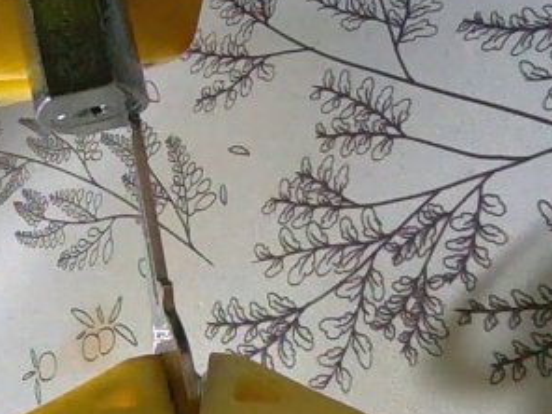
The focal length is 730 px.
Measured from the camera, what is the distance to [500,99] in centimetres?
10.3

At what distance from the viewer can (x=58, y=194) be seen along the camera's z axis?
0.506ft

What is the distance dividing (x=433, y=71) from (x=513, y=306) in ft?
0.116

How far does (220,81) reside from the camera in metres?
0.135

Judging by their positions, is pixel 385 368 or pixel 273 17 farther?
pixel 273 17

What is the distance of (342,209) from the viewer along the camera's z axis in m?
0.113

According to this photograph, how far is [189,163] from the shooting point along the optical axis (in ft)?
0.439

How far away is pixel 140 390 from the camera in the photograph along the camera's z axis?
83 millimetres

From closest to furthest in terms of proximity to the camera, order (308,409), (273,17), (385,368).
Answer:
(308,409) < (385,368) < (273,17)

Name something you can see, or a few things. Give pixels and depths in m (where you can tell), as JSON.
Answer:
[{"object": "padlock", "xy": [79, 64], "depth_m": 0.069}, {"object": "thin silver key", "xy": [155, 235]}]

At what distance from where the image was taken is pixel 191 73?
0.140m

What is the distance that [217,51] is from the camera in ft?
0.450

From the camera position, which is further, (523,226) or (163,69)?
(163,69)

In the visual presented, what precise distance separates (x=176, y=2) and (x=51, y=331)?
8.6cm

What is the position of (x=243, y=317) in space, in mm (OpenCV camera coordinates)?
(-5, 17, 118)

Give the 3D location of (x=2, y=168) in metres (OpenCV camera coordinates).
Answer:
(-0.066, -0.009, 0.170)

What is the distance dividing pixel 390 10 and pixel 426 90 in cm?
1.6
